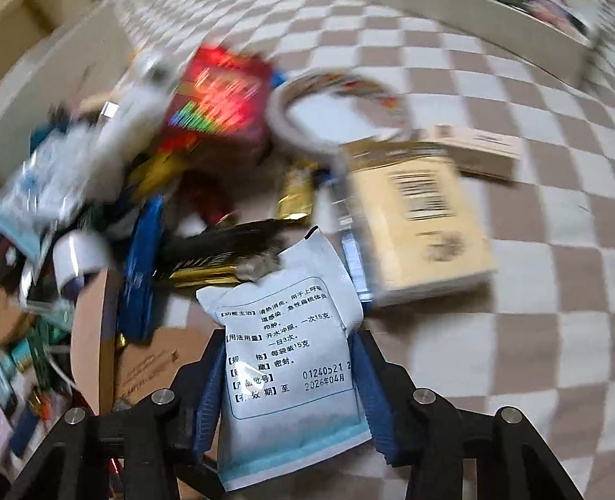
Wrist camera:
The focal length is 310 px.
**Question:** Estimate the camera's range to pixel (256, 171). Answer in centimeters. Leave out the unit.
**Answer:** 19.0

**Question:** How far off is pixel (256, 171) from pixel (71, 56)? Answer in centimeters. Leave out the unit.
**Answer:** 34.3

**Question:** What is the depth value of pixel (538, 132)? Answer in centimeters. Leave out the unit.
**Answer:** 16.0

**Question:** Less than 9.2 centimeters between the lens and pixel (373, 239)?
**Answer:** No.

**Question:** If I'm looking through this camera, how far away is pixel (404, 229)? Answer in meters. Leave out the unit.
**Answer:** 0.121

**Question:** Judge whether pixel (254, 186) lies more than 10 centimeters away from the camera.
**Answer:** Yes.

